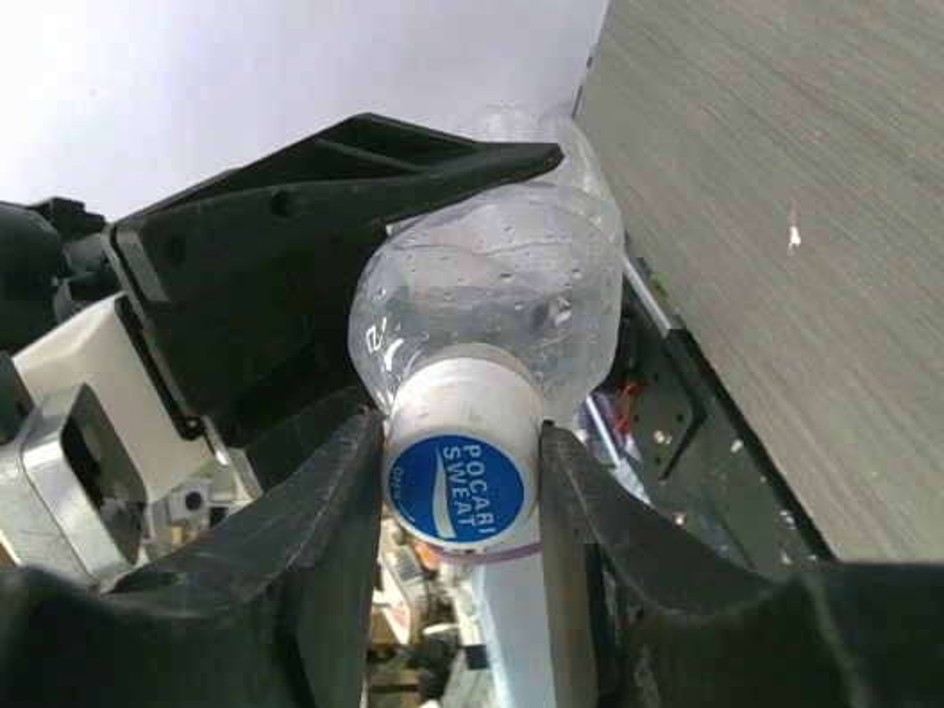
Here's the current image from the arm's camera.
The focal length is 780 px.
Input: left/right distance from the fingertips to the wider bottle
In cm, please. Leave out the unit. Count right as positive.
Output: 0.5
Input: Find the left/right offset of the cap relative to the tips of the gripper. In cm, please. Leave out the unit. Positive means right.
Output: 0.2
